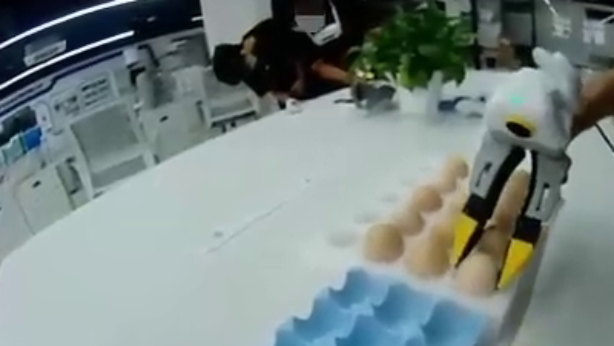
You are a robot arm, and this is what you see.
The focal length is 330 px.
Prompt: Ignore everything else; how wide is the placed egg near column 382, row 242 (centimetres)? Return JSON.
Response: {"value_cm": 4.0}

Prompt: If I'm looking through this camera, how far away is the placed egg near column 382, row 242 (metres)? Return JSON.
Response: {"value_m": 0.328}

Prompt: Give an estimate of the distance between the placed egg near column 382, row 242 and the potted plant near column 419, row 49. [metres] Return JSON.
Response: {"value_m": 0.643}

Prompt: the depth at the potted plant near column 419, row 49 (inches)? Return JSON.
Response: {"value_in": 30.1}

